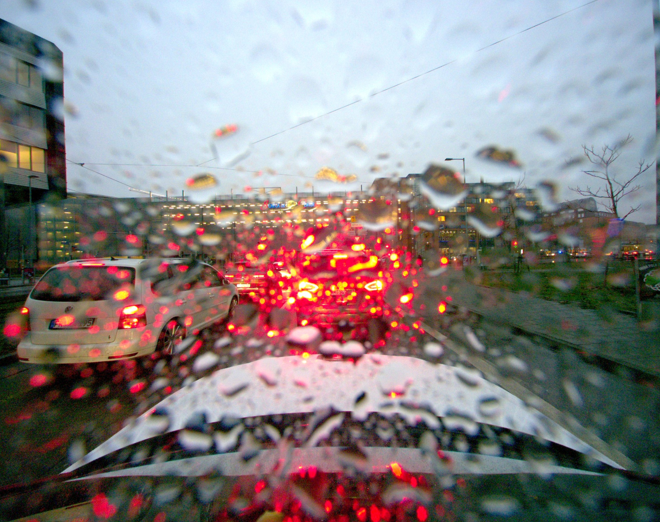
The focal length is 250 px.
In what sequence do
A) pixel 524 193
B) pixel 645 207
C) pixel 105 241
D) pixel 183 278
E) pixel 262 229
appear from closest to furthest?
pixel 105 241 < pixel 183 278 < pixel 645 207 < pixel 524 193 < pixel 262 229

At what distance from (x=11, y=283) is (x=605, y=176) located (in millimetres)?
35512

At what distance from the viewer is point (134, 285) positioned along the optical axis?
11.6 feet

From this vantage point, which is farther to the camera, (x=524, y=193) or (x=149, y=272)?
(x=524, y=193)

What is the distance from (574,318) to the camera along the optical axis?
5.42 m

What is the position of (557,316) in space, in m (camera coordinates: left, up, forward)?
(-5.22, -1.24, 5.68)

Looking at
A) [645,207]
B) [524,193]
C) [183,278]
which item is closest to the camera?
[183,278]

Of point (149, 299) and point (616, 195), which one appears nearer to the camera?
point (149, 299)

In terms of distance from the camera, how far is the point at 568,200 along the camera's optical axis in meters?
9.29

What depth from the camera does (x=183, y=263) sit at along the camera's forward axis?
470cm

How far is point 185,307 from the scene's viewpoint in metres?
4.43

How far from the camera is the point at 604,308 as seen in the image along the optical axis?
19.7 feet

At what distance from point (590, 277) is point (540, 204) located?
436 centimetres

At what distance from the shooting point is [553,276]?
1343cm

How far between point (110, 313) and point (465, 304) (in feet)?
27.4

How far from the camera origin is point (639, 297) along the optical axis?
199 inches

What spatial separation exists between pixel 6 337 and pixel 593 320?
1188cm

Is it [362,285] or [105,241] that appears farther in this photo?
[362,285]

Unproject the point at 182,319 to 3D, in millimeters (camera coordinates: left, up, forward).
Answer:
(2557, -1005, 4408)

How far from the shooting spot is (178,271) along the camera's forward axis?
462 cm

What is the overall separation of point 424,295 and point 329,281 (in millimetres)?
6216

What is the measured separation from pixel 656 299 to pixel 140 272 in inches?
368

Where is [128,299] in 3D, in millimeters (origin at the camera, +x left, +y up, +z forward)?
(2758, -516, 3489)
